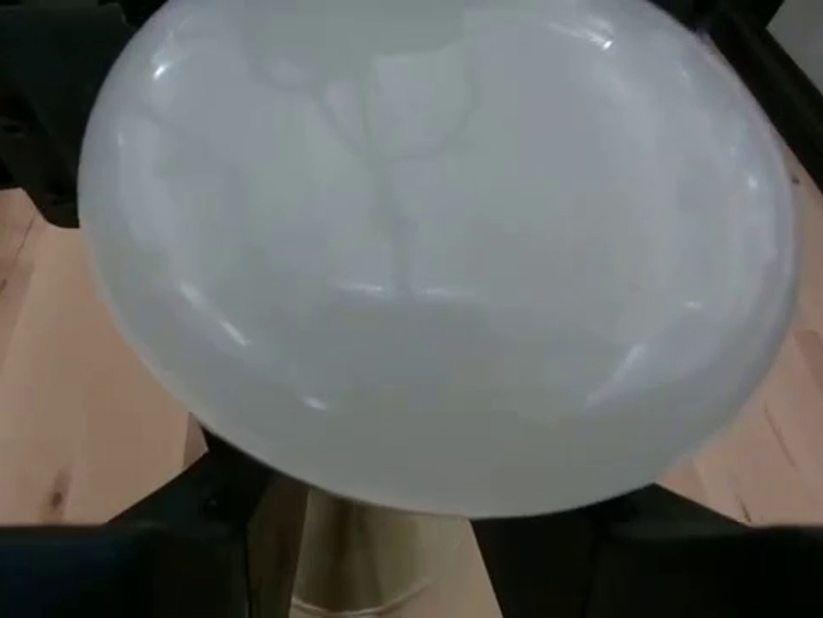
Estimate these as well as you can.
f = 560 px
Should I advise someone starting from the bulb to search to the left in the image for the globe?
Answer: yes
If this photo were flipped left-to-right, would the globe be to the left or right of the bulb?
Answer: right
